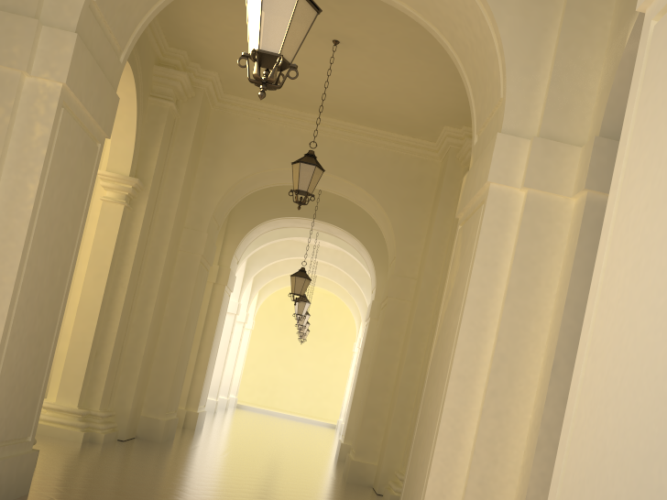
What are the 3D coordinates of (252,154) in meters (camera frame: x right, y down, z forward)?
(-1.52, -1.78, 15.55)

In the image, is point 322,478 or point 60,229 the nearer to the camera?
point 60,229

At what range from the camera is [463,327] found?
6.59 metres

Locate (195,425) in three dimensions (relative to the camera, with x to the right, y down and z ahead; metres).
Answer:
(-3.31, 4.20, 18.98)

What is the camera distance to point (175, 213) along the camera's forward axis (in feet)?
46.9

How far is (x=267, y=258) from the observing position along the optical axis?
28.9 meters

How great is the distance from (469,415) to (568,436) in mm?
3210

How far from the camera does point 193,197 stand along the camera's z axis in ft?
50.5

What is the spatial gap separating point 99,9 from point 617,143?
451cm

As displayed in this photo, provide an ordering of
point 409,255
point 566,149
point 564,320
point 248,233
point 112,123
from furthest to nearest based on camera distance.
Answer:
1. point 248,233
2. point 409,255
3. point 112,123
4. point 566,149
5. point 564,320

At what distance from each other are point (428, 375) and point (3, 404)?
12.6 ft

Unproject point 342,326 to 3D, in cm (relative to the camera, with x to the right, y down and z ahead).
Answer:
(45, 399, 4171)

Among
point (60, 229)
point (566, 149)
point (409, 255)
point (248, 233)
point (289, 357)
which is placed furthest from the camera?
point (289, 357)

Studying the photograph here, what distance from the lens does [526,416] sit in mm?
6384

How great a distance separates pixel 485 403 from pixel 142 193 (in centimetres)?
867

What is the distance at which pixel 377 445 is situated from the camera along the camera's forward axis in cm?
1469

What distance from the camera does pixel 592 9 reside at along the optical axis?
22.9 feet

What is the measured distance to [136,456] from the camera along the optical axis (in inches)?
472

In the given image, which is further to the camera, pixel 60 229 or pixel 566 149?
pixel 60 229

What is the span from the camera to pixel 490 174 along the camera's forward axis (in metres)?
6.78

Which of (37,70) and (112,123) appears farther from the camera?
(112,123)

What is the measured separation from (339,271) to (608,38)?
26133mm

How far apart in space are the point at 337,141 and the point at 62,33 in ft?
29.8
